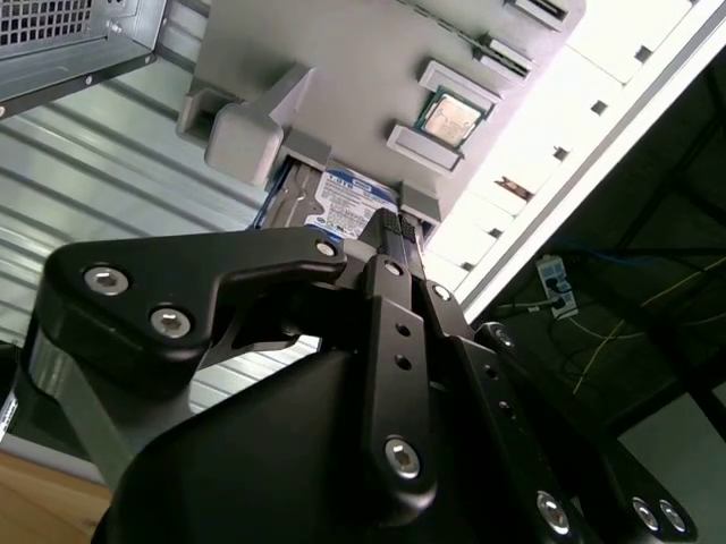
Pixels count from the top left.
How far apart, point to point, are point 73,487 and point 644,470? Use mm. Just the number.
875

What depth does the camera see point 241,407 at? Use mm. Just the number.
69

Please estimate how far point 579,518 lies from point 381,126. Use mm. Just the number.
296

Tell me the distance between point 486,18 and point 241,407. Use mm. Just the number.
300

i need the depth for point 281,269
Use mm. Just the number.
100

